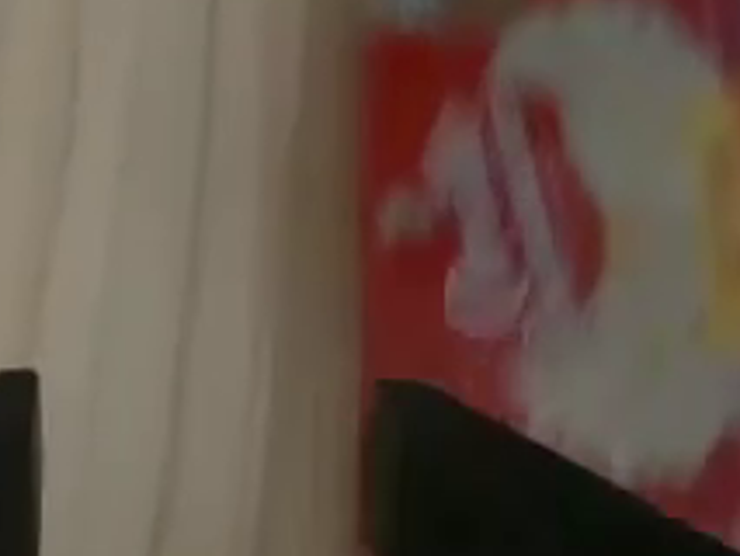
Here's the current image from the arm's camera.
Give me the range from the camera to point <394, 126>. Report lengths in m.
Its depth is about 0.273 m.
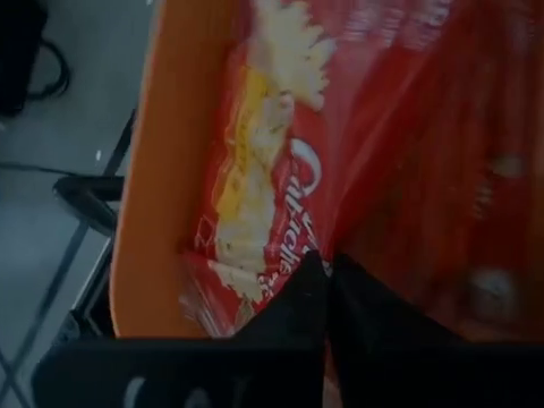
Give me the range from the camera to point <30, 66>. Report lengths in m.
Its depth is about 1.857 m.
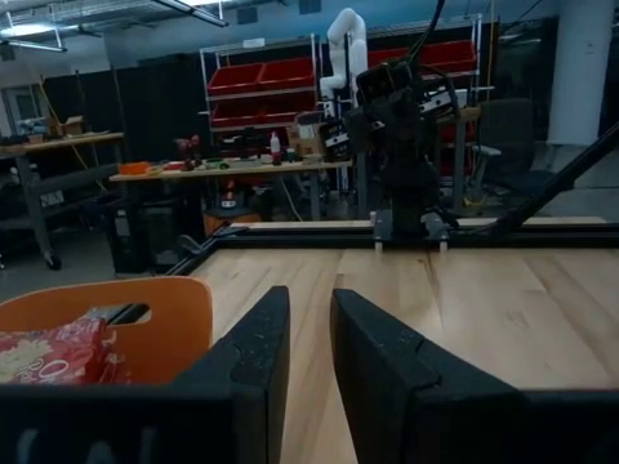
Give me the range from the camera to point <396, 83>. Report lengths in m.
Its depth is about 0.573 m.
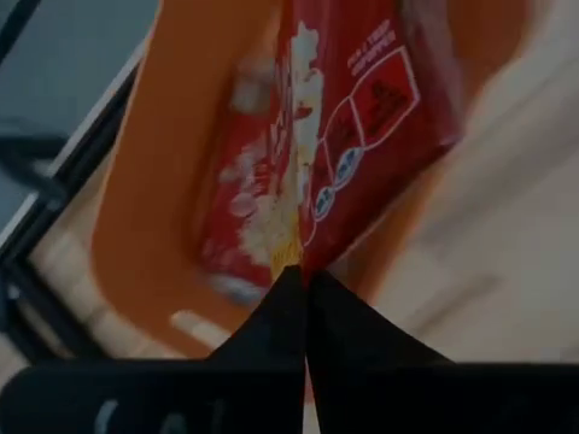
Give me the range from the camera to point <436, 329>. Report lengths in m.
Its depth is about 0.313 m.
